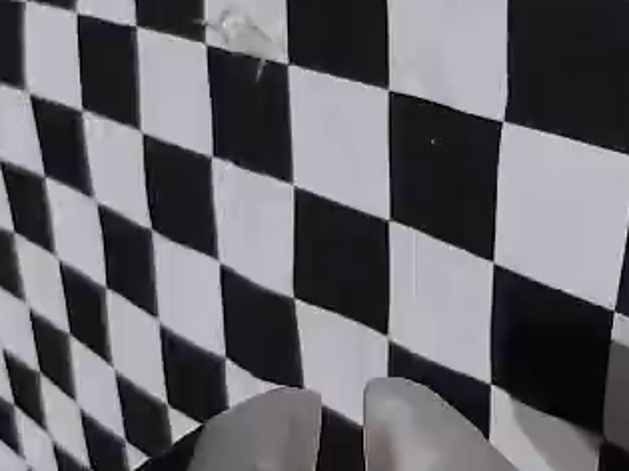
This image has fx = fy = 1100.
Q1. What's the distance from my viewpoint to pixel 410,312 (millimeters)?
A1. 165 mm

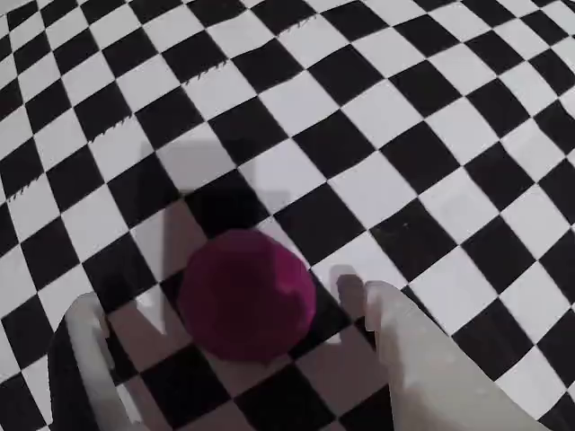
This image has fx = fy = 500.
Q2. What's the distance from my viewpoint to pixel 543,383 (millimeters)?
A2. 128 mm

